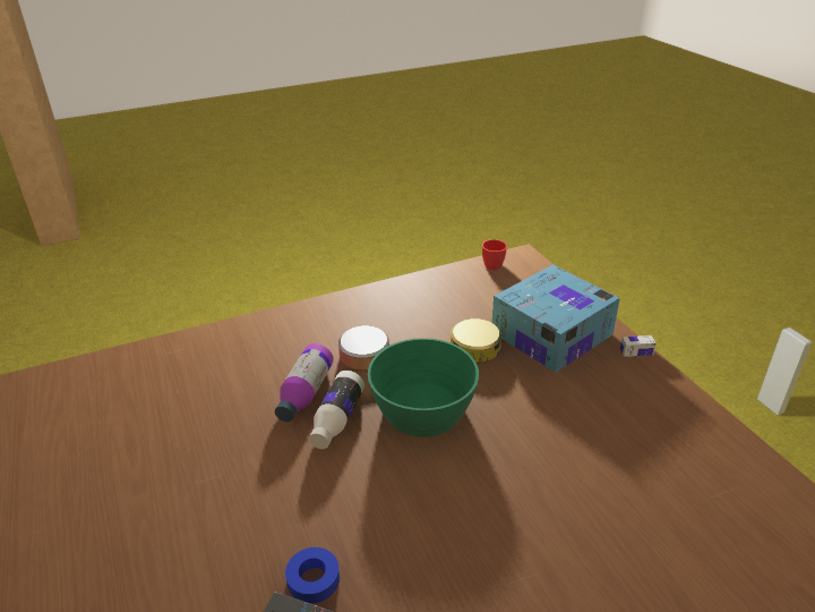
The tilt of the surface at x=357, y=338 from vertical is 90 degrees.
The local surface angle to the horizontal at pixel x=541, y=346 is 90 degrees.
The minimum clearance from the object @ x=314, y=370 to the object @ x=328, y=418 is 0.8 in.
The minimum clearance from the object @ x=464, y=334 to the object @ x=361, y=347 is 4.1 in.
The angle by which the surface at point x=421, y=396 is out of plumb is 90 degrees.
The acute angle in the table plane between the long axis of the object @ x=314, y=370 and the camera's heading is 16 degrees.
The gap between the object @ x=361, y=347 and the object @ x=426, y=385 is 1.8 in.
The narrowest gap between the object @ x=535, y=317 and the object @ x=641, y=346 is 1.2 in.
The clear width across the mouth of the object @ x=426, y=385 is 6.2 in.
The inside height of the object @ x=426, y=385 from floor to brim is 2.8 in.
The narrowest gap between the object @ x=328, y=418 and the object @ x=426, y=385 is 0.9 in.
